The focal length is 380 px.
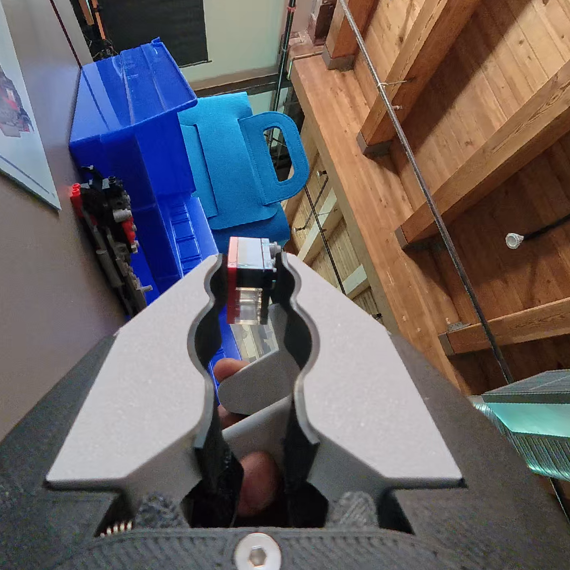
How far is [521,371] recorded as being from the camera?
3495 millimetres

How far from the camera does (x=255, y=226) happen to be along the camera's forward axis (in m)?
0.72

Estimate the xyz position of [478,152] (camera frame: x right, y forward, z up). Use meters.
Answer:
(1.397, 3.012, 0.964)

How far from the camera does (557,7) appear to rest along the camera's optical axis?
256.5cm

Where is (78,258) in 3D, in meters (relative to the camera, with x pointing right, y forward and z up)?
(-0.127, 0.224, 0.015)

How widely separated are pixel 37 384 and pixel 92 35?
3.79m

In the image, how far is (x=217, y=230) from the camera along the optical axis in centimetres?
70.1

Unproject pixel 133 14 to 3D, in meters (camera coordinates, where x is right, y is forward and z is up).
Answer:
(-1.556, 3.844, 2.696)

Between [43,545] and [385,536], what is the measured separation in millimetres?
48

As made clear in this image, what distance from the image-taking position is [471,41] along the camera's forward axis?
321.8cm

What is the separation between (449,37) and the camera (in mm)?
3297

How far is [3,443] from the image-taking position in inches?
2.53

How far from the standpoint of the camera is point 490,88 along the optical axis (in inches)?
123.86

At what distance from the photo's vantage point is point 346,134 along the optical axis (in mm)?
4688

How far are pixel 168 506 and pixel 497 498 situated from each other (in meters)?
0.05
